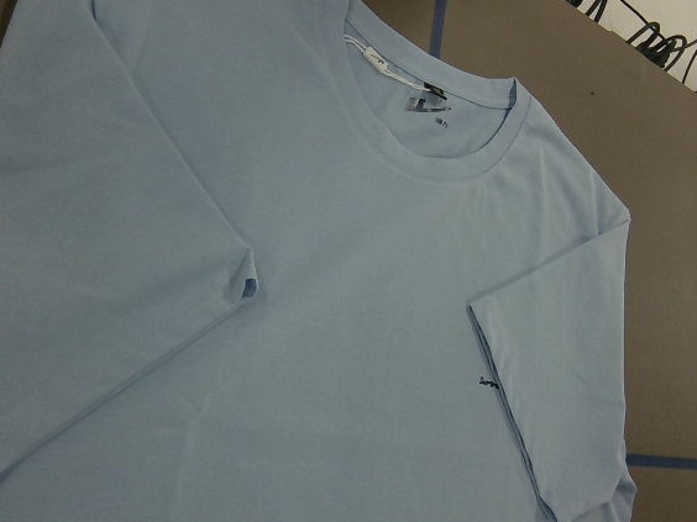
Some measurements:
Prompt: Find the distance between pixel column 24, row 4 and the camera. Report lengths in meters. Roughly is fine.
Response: 0.28 m.

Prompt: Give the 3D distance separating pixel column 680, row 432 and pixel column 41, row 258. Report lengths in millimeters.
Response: 544 mm.

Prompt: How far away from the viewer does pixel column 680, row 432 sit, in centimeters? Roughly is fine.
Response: 53 cm.

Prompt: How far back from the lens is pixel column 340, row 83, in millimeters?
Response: 373 mm.

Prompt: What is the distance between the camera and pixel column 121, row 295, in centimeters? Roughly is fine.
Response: 29 cm.

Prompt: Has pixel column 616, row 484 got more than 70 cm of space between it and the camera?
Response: No.

